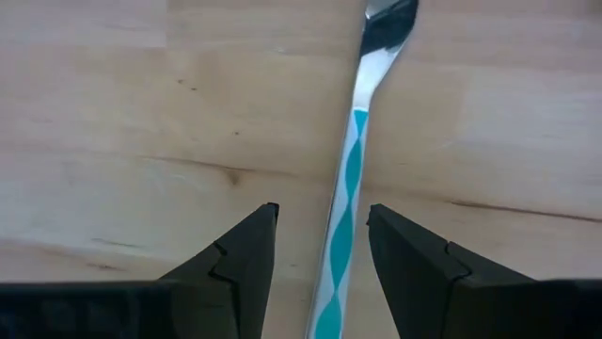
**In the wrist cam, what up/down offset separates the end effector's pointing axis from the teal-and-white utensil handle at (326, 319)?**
4.7 centimetres down

